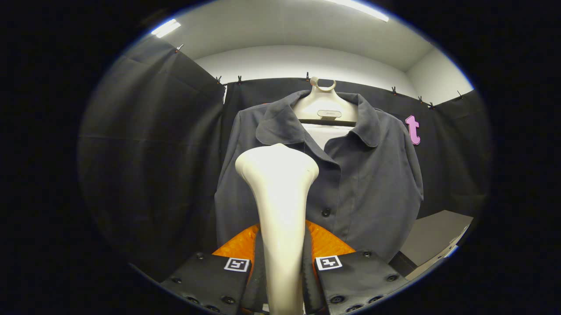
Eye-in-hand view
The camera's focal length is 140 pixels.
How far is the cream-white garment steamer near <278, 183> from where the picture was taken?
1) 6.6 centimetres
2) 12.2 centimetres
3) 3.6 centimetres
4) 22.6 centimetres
2)
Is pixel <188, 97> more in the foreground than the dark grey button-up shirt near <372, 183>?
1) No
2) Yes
1)
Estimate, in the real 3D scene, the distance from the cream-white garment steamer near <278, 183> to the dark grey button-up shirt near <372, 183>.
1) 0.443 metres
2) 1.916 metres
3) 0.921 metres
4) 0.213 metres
4)
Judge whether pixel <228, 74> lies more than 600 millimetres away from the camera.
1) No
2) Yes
2)
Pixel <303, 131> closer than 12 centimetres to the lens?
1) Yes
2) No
2)
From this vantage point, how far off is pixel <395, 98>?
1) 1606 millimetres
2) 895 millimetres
2)
